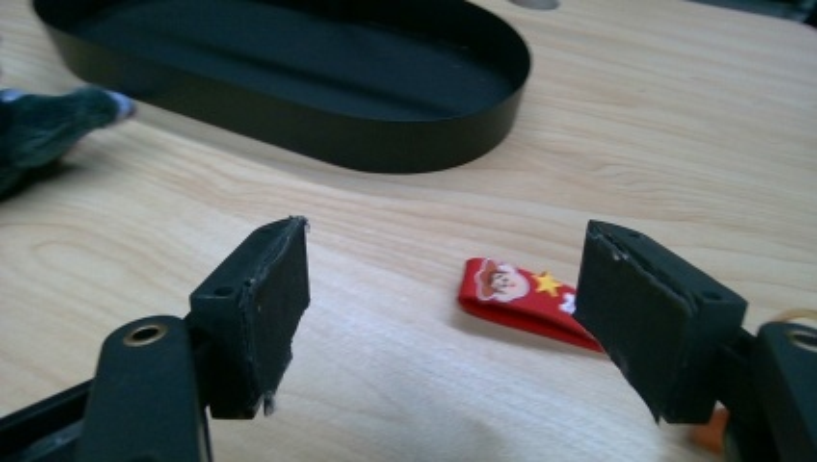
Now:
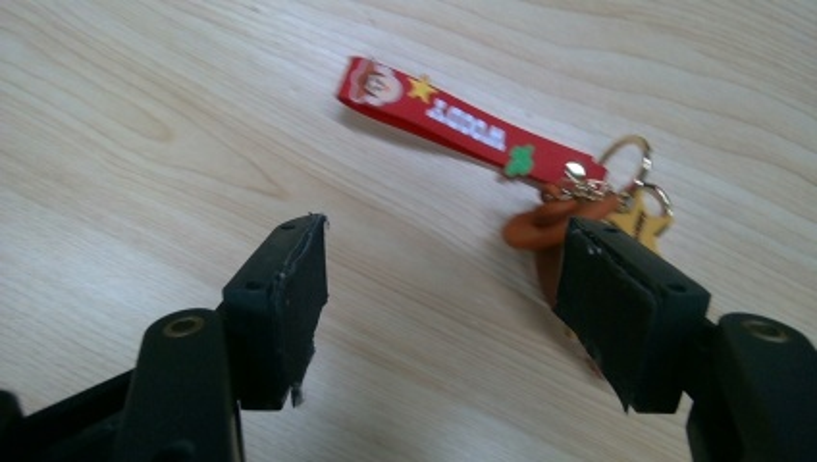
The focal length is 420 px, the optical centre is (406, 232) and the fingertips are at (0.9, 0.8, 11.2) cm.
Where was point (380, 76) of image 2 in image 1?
[504, 273]
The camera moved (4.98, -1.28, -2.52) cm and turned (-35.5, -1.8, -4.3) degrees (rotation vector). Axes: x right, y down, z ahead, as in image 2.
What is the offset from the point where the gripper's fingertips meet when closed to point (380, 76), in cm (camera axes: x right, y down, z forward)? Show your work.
In image 1: (504, 273)
Lens distortion: small
Corrected for the turn = (504, 273) rotated by (35.5, 1.8, 4.3) degrees = (541, -1)
Disparity in x = 541 − 380 = 161 px
Pixels from centre = 541 − 406 = 135 px
Depth = (focal length × move right − pixels from centre × move ahead) / disparity = (420 × 4.98 − 135 × (-2.52)) / 161 = (2091.6 − (-340.2)) / 161 = 2431.8 / 161 = 15.1 cm
Right of the camera = (x − centre x) × depth / focal length = (380 − 406) × 15.1 / 420 = -0.9 cm
Down from the camera = (y − centre y) × depth / focal length = (76 − 232) × 15.1 / 420 = -5.6 cm
From the fingertips = (right, down, depth) − fingertips = (-0.9, -5.6, 15.1) − (0.9, 0.8, 11.2) = (-1.8, -6.4, 3.9) cm
Is that point where the fingertips would close? no
